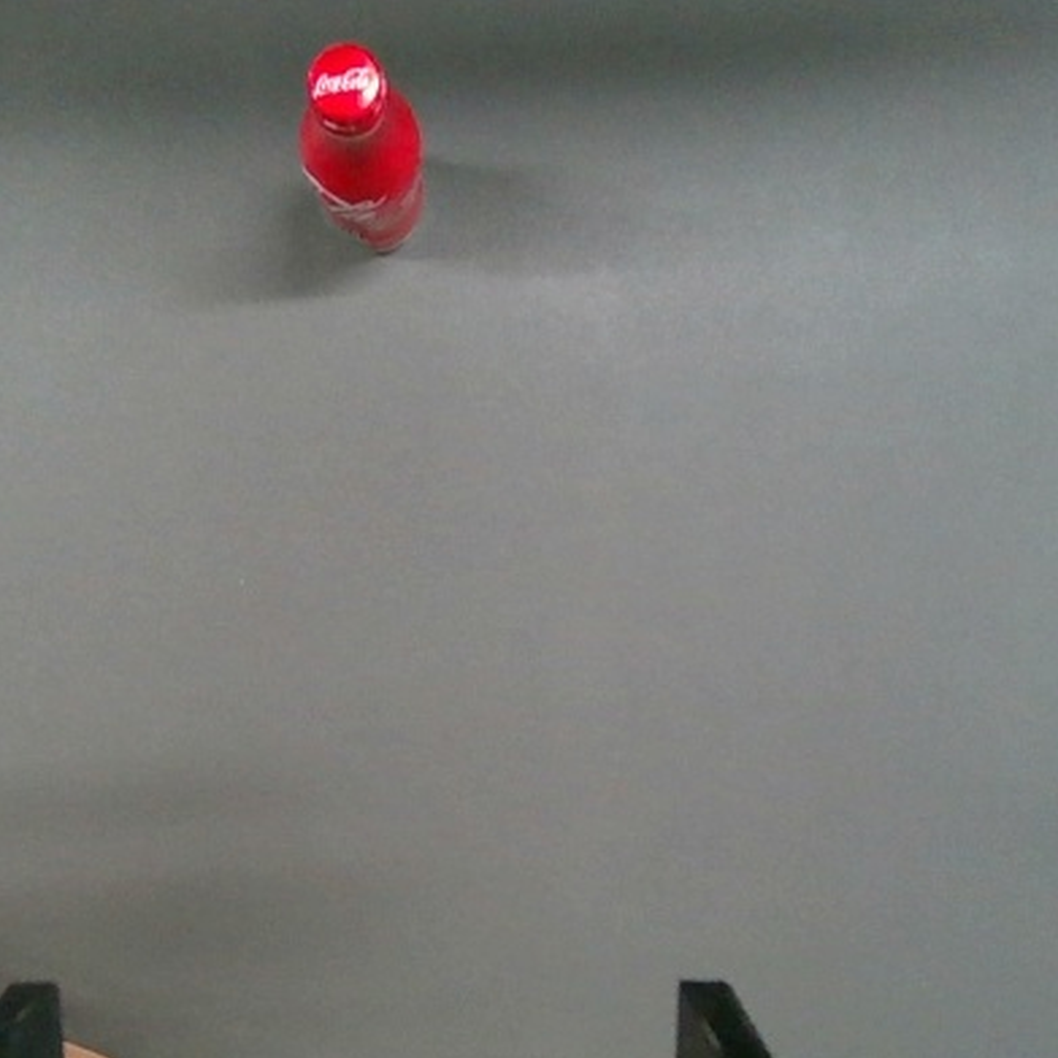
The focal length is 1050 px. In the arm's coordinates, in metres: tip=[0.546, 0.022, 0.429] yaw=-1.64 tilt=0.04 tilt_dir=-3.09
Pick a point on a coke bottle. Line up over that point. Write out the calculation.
Coke bottle: at (361, 125)
Spot straight below the gripper: (406, 609)
Offset right in the picture ≈ -0.010 m
Offset up in the picture ≈ 0.204 m
Picture right, in the arm's axes = (cos(yaw), sin(yaw)) = (cos(-1.64), sin(-1.64)) = (-0.069, -0.998)
Picture up, in the arm's axes = (-sin(yaw), cos(yaw)) = (0.998, -0.069)
Move = offset right * picture right + offset up * picture up = -0.010 * (-0.069, -0.998) + 0.204 * (0.998, -0.069) = (0.204, -0.004) m
Target = tip + move = (0.546, 0.022) + (0.204, -0.004) = (0.750, 0.018) m
Distance to move = sqrt(0.204^2 + (-0.004)^2) = 0.204 m
Lined up before moving (within 0.02 m)? 0.204 >= 0.02, so no
